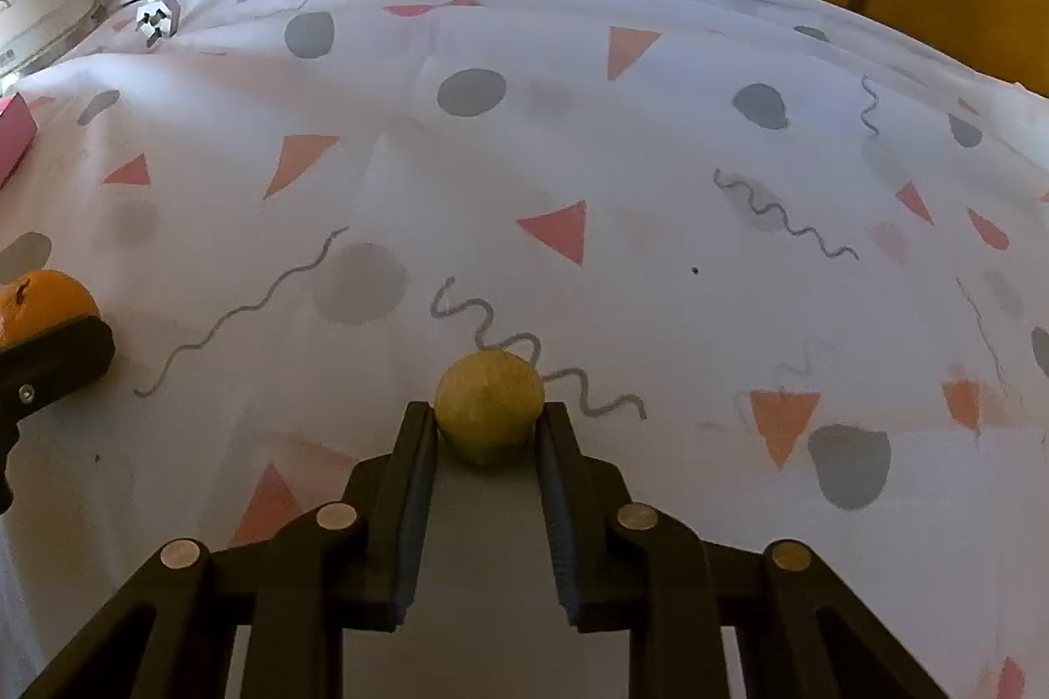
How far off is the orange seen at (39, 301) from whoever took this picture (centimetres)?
I'd estimate 10.6 centimetres.
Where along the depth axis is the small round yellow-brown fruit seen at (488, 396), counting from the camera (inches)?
Around 4.3 inches.
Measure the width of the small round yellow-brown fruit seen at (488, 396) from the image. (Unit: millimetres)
Best guess: 23 millimetres.
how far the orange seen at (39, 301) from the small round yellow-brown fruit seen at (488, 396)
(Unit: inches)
That's roughly 5.0 inches.
